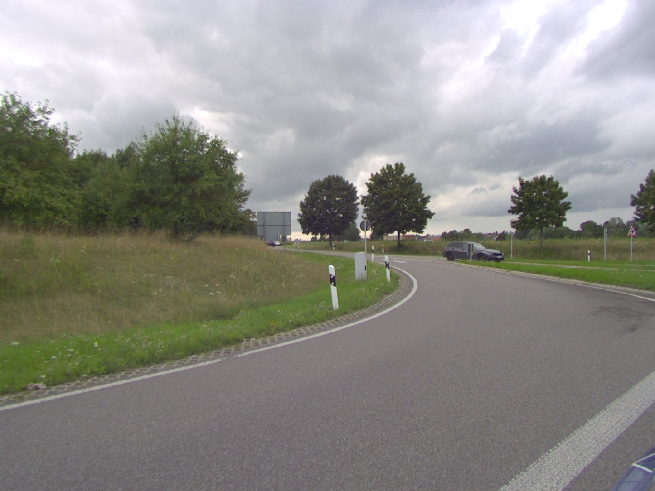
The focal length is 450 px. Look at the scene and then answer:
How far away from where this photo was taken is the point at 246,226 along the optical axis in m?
39.3

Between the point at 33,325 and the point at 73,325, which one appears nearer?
the point at 33,325

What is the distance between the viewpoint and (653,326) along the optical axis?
345 inches

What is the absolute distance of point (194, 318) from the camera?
1024 cm

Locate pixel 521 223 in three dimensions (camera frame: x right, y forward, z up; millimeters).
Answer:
(21110, 51517, 2367)

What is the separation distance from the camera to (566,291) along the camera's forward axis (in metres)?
14.2

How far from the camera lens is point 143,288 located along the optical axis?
12.1 m

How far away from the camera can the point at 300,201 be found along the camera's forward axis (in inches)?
2853

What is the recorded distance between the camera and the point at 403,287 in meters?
15.1

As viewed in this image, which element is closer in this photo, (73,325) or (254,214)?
(73,325)

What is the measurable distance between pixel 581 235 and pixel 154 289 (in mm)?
65002

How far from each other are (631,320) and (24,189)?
1886 cm

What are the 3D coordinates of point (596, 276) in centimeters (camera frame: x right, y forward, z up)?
(999, 1789, -112)

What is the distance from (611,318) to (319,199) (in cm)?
6184

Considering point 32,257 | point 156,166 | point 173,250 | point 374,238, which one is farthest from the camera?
point 374,238

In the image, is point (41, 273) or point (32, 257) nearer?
point (41, 273)

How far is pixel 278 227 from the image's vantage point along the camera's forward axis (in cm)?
4327

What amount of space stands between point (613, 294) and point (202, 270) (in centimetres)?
1261

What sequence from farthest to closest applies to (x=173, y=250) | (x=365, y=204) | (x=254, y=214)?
(x=365, y=204), (x=254, y=214), (x=173, y=250)

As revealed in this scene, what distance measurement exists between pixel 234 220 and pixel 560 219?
35392 millimetres

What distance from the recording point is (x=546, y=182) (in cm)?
5030

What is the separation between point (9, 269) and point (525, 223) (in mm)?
50420

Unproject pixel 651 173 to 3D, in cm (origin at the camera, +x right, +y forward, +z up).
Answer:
(3844, 5757, 829)
